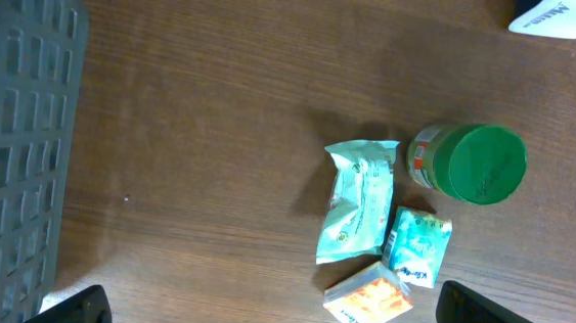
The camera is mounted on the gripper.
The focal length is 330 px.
Looking at the image, is the packet at (351, 238) situated on the gripper's left or right? -> right
The packet at (351, 238) is how far from the camera? A rough figure will do. -> around 0.32m
